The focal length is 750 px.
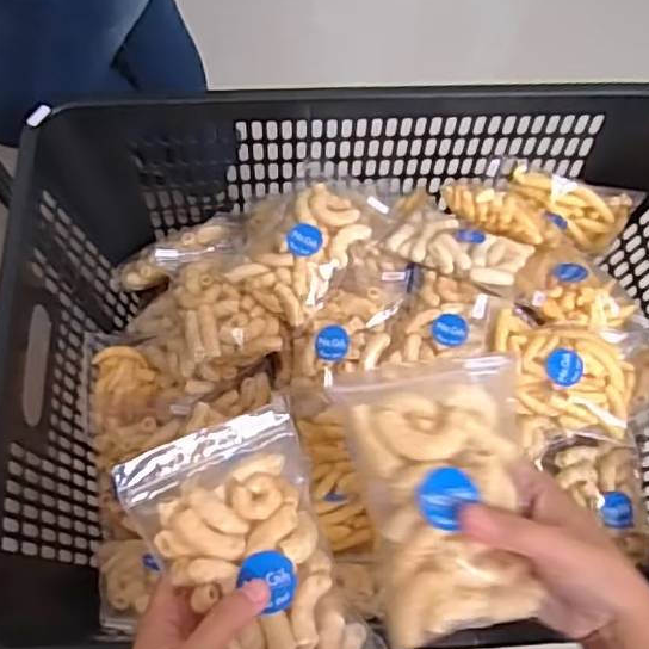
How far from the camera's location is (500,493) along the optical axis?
37.0 centimetres

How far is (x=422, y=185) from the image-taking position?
2.405 ft

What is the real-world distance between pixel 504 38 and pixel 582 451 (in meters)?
1.798

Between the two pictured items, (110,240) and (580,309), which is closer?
(580,309)

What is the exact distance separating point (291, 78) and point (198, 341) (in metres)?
1.716

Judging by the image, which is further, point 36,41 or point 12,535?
point 36,41

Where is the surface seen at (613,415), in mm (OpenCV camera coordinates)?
(230, 73, 598)

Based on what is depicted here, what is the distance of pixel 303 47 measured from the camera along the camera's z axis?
214.9cm

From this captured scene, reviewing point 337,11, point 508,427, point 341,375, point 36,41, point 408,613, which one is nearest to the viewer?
point 408,613

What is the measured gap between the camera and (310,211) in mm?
652

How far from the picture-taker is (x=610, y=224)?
709 millimetres

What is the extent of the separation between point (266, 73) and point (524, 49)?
75.0 centimetres

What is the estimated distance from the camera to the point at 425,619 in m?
0.347

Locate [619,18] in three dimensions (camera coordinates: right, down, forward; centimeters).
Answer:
(85.8, -89.0, 218.1)

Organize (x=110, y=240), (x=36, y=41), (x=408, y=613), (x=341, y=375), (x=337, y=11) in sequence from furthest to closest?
(x=337, y=11) → (x=36, y=41) → (x=110, y=240) → (x=341, y=375) → (x=408, y=613)

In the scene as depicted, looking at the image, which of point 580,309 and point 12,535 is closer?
point 12,535

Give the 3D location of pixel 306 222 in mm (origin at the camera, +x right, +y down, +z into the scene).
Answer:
(-16, -89, 652)

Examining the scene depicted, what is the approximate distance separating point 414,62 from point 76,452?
1.861 m

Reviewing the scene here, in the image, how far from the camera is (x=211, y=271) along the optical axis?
2.197 feet

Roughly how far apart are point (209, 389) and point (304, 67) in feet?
5.655

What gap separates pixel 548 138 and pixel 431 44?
1627mm

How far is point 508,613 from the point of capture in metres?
0.361

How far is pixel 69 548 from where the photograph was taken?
583 millimetres
